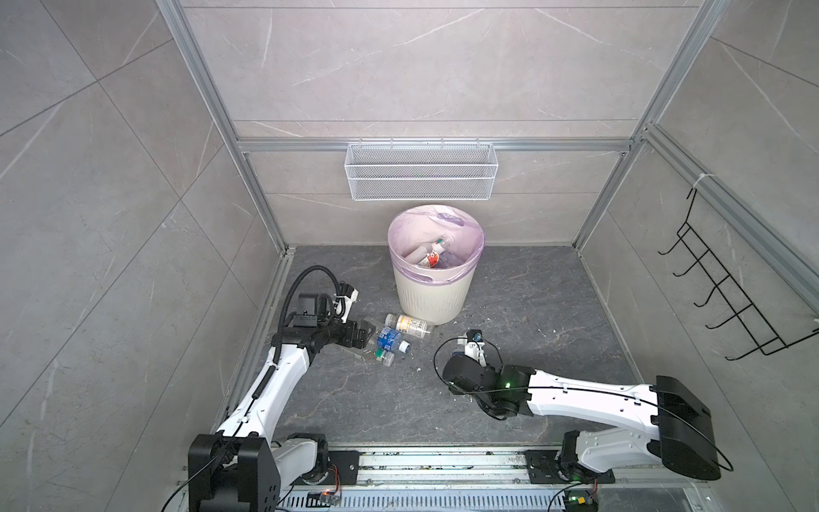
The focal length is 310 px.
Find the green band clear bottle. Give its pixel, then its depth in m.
(387, 358), 0.886 m
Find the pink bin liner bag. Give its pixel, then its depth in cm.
(428, 243), 97.9 cm
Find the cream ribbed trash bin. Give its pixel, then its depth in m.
(445, 304), 0.900 m
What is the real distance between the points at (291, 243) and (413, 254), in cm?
58.7
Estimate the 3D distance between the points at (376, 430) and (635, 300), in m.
0.88
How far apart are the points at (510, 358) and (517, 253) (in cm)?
44.3
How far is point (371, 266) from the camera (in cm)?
116.7
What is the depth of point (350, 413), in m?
0.84
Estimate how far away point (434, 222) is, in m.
0.96
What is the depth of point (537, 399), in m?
0.52
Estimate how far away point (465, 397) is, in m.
0.86
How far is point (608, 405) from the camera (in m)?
0.46
